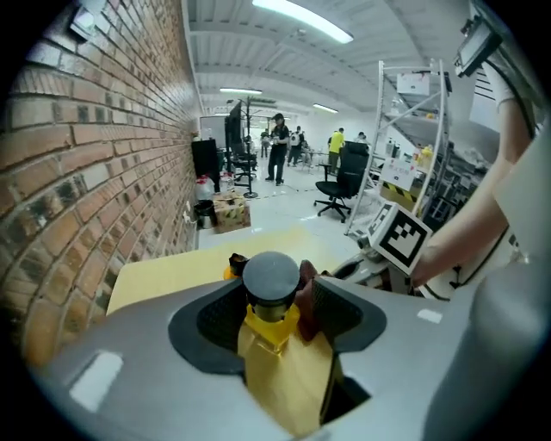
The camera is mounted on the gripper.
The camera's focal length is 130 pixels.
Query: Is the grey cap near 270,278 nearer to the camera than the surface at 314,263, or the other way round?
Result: The grey cap near 270,278
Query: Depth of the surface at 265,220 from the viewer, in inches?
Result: About 71.4 inches
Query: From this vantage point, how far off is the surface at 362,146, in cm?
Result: About 164.7 centimeters
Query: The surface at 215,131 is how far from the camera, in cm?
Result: About 285.5 centimeters
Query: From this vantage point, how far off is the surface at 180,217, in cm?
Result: About 94.8 centimeters
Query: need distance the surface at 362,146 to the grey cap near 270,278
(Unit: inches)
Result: About 91.5 inches
